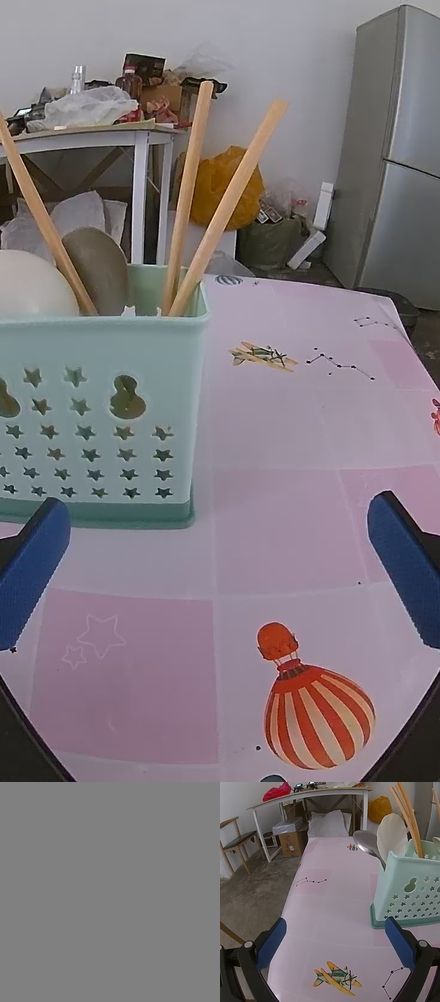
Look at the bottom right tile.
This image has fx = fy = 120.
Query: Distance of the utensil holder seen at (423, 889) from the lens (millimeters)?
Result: approximately 129 millimeters
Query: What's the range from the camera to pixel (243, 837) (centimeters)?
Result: approximately 105.7 centimeters
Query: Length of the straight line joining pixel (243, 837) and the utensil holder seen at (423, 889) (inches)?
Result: approximately 61.9 inches
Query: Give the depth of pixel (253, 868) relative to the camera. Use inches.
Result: approximately 51.5 inches
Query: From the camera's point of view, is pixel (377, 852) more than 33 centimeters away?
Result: no
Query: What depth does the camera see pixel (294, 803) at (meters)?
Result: approximately 1.387 meters
